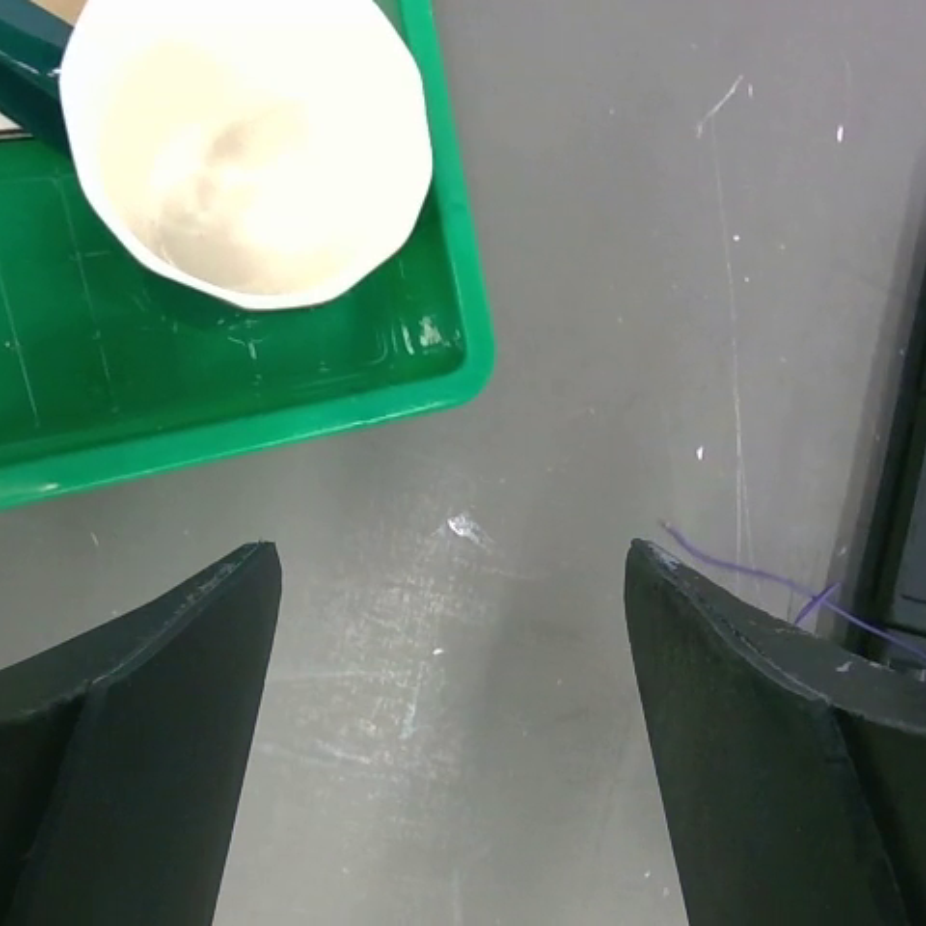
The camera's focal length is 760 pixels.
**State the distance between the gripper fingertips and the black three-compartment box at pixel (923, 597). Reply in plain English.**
The black three-compartment box is located 33.4 cm from the end effector's fingertips.

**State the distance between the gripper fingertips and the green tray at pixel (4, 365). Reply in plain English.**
The green tray is located 18.7 cm from the end effector's fingertips.

